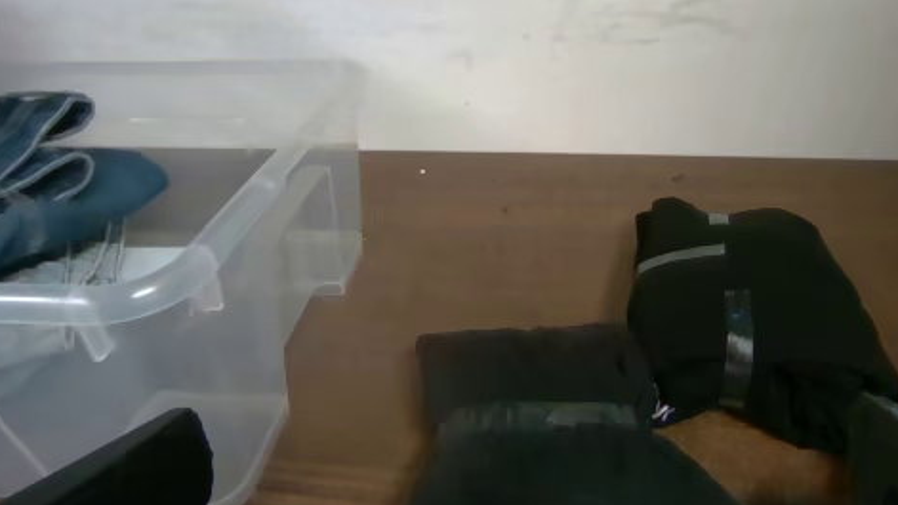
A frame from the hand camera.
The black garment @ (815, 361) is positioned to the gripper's right.
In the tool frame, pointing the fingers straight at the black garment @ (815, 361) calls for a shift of 6 inches right and 4 inches down.
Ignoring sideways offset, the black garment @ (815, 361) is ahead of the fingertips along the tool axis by 7 inches.
